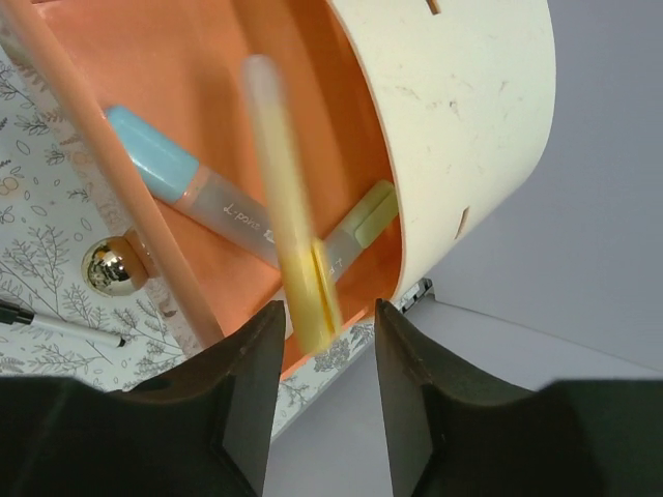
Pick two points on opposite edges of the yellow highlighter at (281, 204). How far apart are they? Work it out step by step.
Physical size ≈ 1.6 cm
Endpoints: (267, 208), (305, 199)
Apparent size = √((305 − 267)² + (208 − 199)²) = 39 px
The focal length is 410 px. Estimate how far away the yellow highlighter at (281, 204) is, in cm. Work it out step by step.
Depth = focal length × physical size / apparent size = 410 × 1.6 / 39 = 16.8 cm
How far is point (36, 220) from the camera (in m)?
0.30
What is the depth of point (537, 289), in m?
0.49
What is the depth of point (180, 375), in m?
0.08
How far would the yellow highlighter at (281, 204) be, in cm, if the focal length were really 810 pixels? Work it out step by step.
Depth = focal length × physical size / apparent size = 810 × 1.6 / 39 = 33.2 cm
